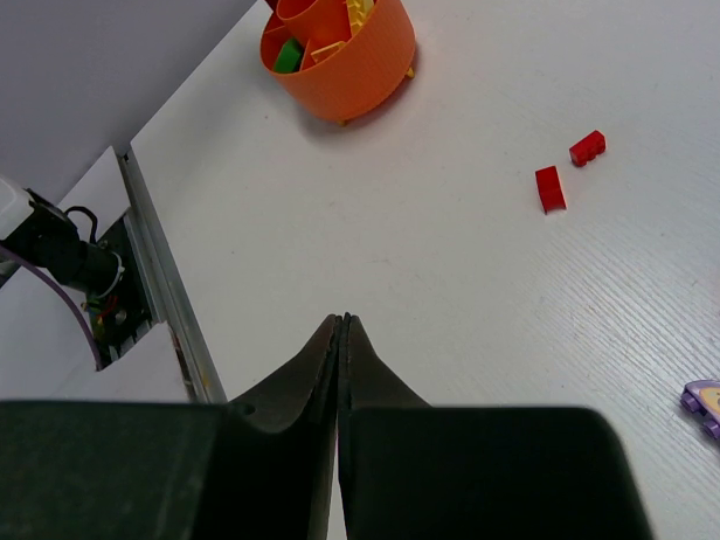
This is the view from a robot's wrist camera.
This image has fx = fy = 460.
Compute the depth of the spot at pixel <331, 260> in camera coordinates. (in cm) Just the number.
45
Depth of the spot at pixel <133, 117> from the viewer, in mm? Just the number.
797
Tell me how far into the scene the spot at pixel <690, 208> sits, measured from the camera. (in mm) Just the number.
305
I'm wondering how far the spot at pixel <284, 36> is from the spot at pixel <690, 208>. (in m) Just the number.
0.42
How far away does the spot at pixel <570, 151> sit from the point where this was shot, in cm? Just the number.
35
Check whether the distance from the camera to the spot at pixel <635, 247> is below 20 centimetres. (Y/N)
N
